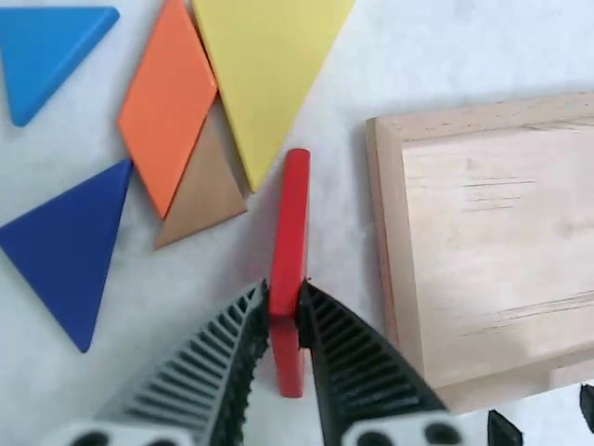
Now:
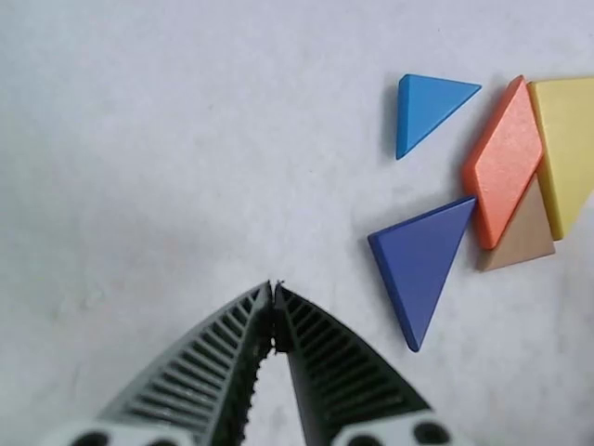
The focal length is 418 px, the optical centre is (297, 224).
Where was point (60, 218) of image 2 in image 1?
out of view
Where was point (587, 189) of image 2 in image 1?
[285, 124]
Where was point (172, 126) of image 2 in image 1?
out of view
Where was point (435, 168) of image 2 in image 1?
[88, 126]
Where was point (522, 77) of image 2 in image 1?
out of view
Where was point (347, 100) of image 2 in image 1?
out of view
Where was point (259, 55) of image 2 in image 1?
out of view
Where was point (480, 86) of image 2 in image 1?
[113, 9]
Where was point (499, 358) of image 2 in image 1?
hidden
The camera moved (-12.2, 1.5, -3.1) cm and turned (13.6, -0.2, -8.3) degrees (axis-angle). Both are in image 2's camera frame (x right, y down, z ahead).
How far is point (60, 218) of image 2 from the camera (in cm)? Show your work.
Match in image 1: out of view, so can't triangulate
Depth ≈ 14.7 cm
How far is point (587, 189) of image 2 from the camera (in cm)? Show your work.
Match in image 1: (285, 124)
Lens distortion: small
Corrected for the turn = (285, 124) rotated by (-13.6, 0.2, 8.3) degrees = (294, 224)
Parallax in x = 294 − 587 = -293 px
Pixels from centre = 294 − 297 = -3 px
Depth = (focal length × move right − pixels from centre × move ahead) ÷ parallax = (418 × (-12.2) − (-3) × (-3.1)) ÷ (-293) = (-5099.6 − 9.3) ÷ (-293) = -5108.9 ÷ (-293) = 17.4 cm
